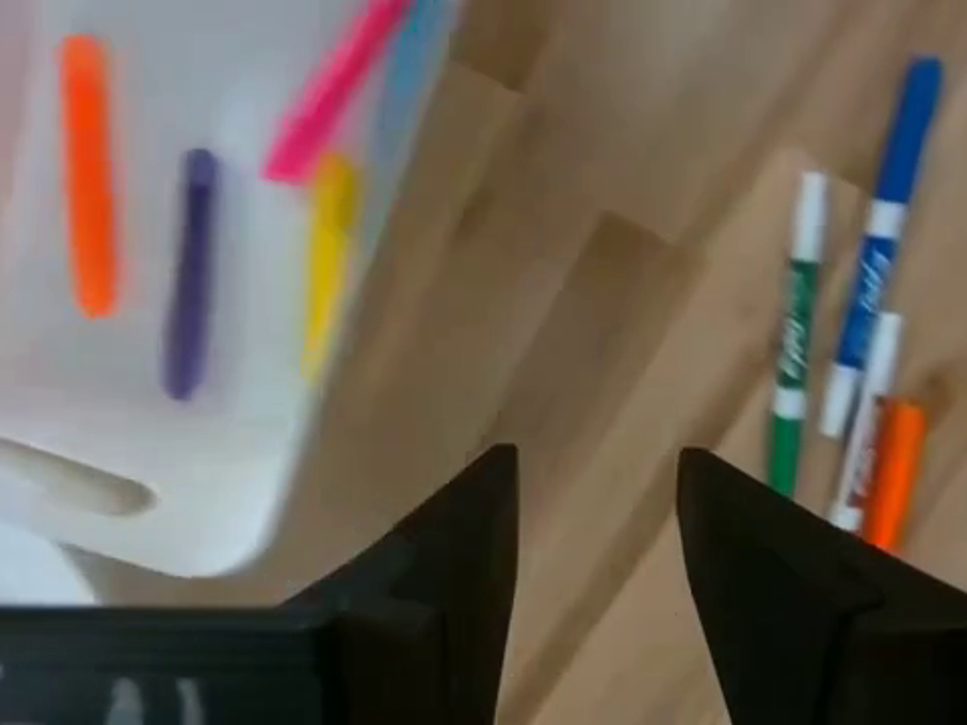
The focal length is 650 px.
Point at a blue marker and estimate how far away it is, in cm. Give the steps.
Pixel: (897, 178)
Edge pixels: (828, 436), (930, 57)
Size in the image = sqrt((930 - 828)^2 + (436 - 57)^2) = 392 px
Real size: about 13.7 cm
Distance from the camera = focal length * real size / size in the image = 650 * 13.7 / 392 = 22.7 cm
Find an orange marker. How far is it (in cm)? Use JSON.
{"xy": [83, 57], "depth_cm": 20.8}
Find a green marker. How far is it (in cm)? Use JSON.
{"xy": [812, 202], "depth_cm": 22.7}
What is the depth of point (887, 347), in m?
0.244
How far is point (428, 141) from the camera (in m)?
0.222
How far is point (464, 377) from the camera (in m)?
0.249
